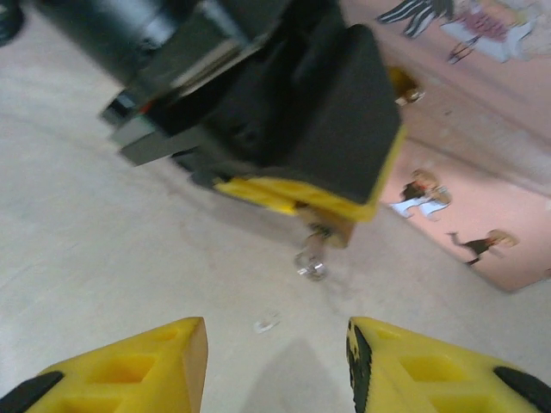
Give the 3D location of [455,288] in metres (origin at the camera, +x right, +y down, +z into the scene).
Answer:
(0.104, 0.046, 0.191)

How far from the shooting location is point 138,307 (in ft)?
0.516

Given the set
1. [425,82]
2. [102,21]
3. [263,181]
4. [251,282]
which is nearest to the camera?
[102,21]

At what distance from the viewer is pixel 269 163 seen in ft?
0.284

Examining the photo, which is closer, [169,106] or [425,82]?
[169,106]

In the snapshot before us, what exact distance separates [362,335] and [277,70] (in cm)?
7.0

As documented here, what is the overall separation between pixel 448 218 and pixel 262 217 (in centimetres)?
10.4

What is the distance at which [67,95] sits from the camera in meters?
0.216

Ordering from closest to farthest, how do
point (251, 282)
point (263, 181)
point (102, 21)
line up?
1. point (102, 21)
2. point (263, 181)
3. point (251, 282)

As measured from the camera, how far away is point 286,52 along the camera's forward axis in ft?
0.301

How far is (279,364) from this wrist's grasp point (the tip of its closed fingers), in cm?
7.2

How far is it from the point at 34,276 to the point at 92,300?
1.17 inches

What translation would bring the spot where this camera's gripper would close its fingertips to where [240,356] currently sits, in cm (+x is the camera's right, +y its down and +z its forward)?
(-1.6, 3.3, 6.1)

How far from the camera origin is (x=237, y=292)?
16.9 centimetres

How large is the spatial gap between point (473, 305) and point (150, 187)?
0.193 meters

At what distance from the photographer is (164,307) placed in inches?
6.27

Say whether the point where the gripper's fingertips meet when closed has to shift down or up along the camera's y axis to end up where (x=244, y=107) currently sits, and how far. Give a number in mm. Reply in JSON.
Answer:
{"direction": "up", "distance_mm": 60}

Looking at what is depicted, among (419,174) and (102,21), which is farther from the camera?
(419,174)

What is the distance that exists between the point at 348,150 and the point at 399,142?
0.031 metres

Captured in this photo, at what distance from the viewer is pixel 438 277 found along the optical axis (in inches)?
7.60

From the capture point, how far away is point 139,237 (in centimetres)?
17.5

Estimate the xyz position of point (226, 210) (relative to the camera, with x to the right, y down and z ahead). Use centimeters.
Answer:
(-2.5, 0.2, 19.2)

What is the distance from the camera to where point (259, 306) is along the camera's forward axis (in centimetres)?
16.7

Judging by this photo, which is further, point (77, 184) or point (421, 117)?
point (77, 184)

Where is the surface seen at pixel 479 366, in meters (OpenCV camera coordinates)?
(0.040, 0.031, 0.064)

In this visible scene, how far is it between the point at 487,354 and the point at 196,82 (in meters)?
0.194

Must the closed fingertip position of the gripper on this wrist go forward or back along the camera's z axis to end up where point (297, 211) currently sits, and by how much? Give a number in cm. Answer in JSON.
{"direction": "forward", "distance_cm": 3.4}
